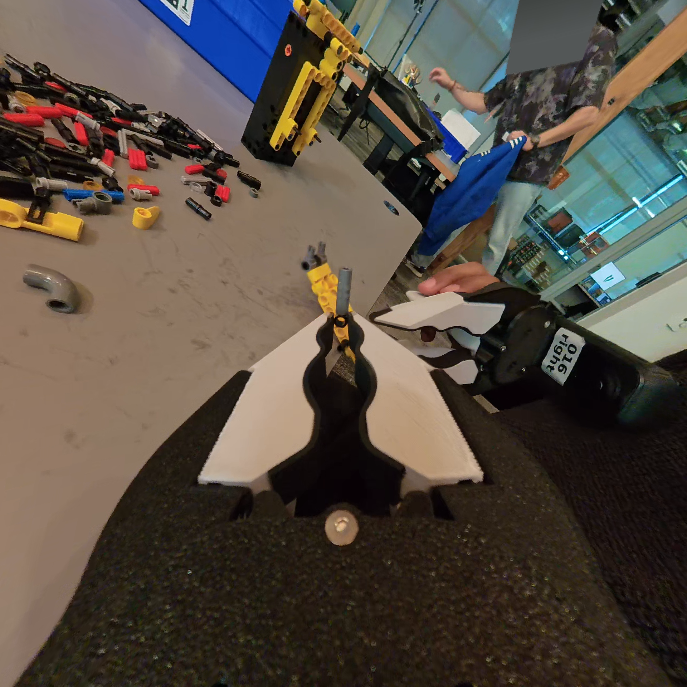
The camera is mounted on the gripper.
Depth to the grey table located at [149, 353], please.
around 4.8 inches
distance from the spot at pixel [346, 126] to the grey connector located at [314, 256]?
around 59.3 inches
Tell which is farther away: the short grey axle located at [344, 290] or the blue cloth located at [472, 186].
the blue cloth
From the camera, how far is the grey connector located at [314, 256]?
around 8.9 inches
